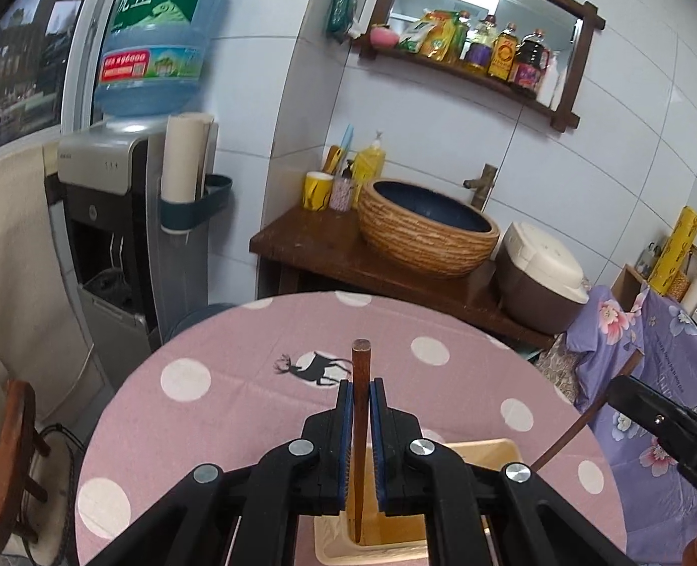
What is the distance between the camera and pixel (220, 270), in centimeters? Close to 85.4 centimeters.
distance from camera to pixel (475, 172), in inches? 36.7 inches, roughly.
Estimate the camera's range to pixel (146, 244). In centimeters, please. It's about 54.8 centimeters away.
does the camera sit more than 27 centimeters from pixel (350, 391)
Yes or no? no
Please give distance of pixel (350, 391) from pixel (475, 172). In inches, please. About 39.9 inches apart.
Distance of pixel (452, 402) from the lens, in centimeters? 41.6 centimeters, roughly.
